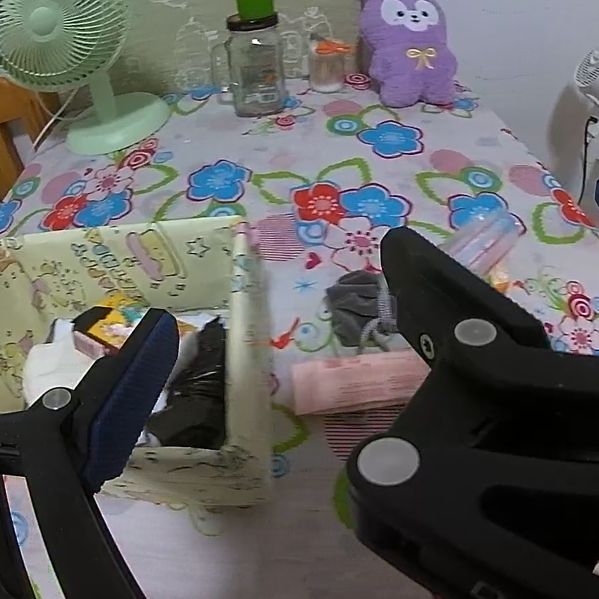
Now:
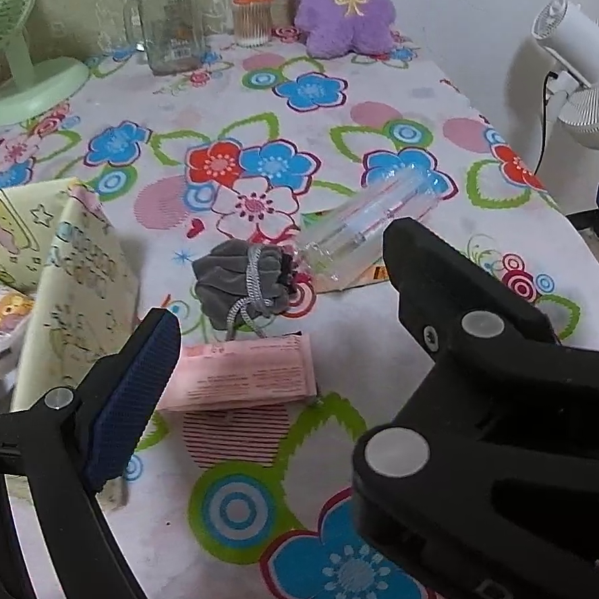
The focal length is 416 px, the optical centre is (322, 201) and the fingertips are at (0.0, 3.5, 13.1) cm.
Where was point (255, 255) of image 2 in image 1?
[384, 283]
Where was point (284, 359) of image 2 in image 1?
[413, 367]
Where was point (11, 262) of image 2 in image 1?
[151, 288]
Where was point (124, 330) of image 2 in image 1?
[268, 348]
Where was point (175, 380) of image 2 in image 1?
[316, 387]
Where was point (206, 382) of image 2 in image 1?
[347, 388]
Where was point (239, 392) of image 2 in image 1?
[376, 394]
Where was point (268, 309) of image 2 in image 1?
[394, 327]
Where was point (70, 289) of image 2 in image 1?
[252, 311]
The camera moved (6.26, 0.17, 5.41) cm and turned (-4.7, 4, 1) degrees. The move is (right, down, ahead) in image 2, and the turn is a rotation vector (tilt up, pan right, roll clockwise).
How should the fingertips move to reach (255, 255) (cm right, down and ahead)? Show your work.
Match in image 1: (384, 283)
Lens distortion: small
With the camera's turn undone = (384, 283) rotated by (4.7, -4, -1) degrees = (355, 247)
Disparity in x = 355 - 255 = 100 px
Pixels from centre = 355 - 322 = 33 px
Depth = (focal length * move right - pixels from centre * move ahead) / disparity = (416 * 6.26 - 33 * 5.41) / 100 = (2604.16 - 178.53) / 100 = 2425.63 / 100 = 24.3 cm
Right of the camera = (x - centre x) * depth / focal length = (255 - 322) * 24.3 / 416 = -3.9 cm
Down from the camera = (y - centre y) * depth / focal length = (255 - 201) * 24.3 / 416 = 3.2 cm
Offset = (right, down, depth) - fingertips = (-3.9, 3.2, 24.3) - (0.0, 3.5, 13.1) = (-3.9, -0.3, 11.2) cm
Would the fingertips close on that exact spot? no
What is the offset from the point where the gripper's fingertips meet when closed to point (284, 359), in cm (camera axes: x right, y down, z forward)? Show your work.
Match in image 1: (413, 367)
Lens distortion: too large to triangulate
Depth by eye: about 21.6 cm
Right of the camera: about -2.1 cm
Down from the camera: about 8.7 cm
Offset = (right, down, depth) - fingertips = (-2.1, 8.7, 21.6) - (0.0, 3.5, 13.1) = (-2.1, 5.2, 8.5) cm
Would the fingertips close on that exact spot? no
